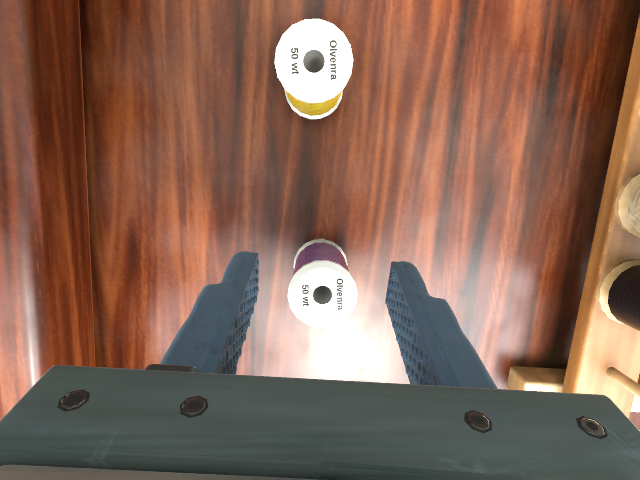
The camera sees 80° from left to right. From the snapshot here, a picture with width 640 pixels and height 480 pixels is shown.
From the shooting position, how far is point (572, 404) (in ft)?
0.240

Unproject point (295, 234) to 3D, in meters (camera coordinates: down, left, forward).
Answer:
(-0.003, 0.013, 0.202)

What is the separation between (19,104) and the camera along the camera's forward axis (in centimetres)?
13.8

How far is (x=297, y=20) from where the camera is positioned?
0.598ft

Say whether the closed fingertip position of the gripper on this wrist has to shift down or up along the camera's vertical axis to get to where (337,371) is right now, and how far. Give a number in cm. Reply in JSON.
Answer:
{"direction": "down", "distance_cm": 5.9}

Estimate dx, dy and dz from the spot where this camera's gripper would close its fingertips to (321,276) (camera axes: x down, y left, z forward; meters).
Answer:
(-0.001, 0.001, -0.009)

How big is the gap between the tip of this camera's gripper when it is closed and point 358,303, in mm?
54

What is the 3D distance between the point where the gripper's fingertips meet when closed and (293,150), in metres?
0.070

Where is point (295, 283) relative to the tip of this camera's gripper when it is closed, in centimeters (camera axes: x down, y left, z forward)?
(0.2, 1.2, -0.8)

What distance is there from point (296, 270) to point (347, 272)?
2.4 centimetres

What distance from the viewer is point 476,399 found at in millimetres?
72

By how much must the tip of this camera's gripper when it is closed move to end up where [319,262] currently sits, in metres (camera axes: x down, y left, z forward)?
(-0.007, 0.002, -0.010)

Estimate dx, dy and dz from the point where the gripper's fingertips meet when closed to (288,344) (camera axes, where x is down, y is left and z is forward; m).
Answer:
(0.043, 0.019, 0.050)

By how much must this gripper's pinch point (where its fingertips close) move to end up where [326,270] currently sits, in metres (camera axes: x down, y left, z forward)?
(-0.004, -0.001, -0.009)

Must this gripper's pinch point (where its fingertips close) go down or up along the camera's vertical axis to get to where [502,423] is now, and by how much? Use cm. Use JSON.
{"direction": "down", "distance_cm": 1.7}

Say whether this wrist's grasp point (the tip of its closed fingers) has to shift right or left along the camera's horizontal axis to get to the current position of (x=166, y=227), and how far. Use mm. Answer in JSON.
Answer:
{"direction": "left", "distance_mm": 83}

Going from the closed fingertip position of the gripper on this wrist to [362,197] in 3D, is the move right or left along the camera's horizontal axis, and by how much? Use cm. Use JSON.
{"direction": "right", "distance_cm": 2.1}

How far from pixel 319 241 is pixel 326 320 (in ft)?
0.175

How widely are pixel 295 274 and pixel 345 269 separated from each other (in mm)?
20

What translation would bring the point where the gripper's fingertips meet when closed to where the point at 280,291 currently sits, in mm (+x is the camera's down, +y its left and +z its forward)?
(12, 23, 44)
